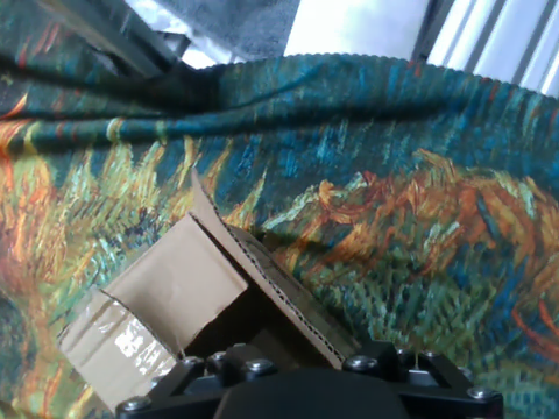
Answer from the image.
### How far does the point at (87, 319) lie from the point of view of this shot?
Estimated at 304 millimetres.

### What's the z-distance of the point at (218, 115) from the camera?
Its depth is about 431 millimetres.

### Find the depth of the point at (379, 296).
It's 428 millimetres away.

